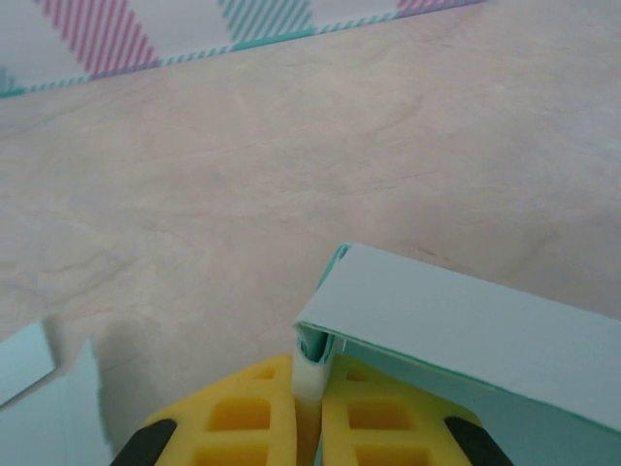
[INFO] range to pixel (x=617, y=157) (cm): 22.8
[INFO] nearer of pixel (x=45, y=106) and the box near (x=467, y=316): box near (x=467, y=316)
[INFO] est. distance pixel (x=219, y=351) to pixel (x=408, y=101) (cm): 22.4
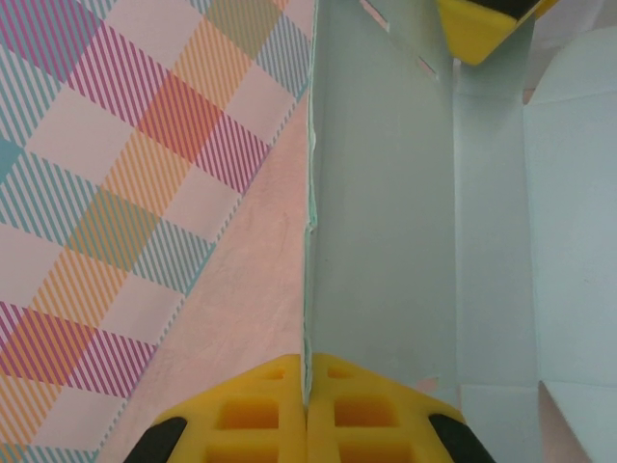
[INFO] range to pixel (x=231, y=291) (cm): 46.4
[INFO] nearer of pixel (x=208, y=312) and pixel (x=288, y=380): pixel (x=288, y=380)
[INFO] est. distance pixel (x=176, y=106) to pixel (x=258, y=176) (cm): 14.4
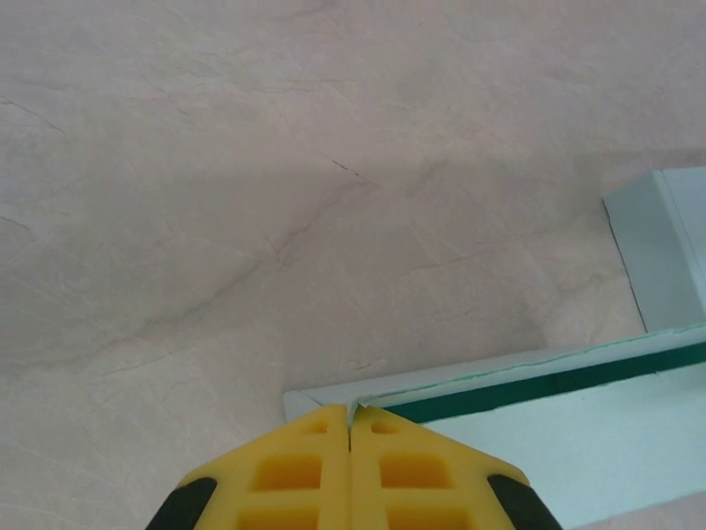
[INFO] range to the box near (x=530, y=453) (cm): 11.8
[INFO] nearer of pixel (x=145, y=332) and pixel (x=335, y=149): pixel (x=145, y=332)
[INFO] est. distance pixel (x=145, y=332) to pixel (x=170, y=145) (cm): 10.1
